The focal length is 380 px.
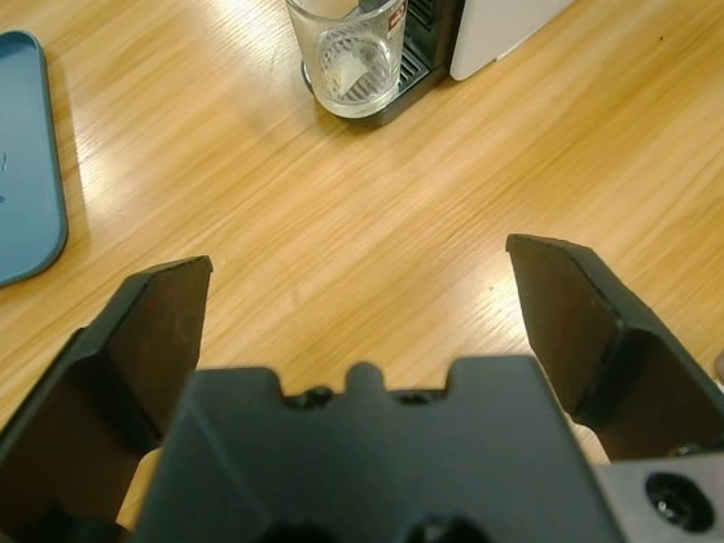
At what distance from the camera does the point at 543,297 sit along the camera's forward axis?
0.102 metres

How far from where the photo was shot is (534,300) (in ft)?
0.349

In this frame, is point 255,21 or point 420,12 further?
point 255,21

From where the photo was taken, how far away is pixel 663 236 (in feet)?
0.920

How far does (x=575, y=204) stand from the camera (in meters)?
0.289

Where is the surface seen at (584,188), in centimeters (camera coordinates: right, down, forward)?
(16.7, -6.2, 29.2)

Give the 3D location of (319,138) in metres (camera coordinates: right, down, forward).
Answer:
(-0.034, -0.107, 0.313)

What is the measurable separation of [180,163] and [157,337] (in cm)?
26.4

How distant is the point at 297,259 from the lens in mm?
287

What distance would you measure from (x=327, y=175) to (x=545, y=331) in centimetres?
23.6

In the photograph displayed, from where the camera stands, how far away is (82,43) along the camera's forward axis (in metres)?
0.347

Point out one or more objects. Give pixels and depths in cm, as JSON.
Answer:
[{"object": "machine", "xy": [518, 3], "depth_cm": 27.6}, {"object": "tumbler", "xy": [346, 34], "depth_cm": 21.9}]

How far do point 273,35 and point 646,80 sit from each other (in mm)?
311

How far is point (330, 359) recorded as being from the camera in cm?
26.7

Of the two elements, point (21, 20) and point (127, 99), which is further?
point (21, 20)

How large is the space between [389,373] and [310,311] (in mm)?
71

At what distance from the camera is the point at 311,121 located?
31.7cm

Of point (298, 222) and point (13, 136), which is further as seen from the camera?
point (13, 136)
